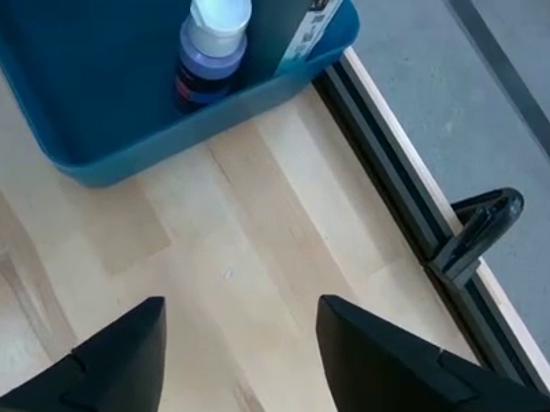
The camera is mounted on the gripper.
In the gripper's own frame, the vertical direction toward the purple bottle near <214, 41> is up.
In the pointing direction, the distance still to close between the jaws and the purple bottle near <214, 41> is 12.6cm.
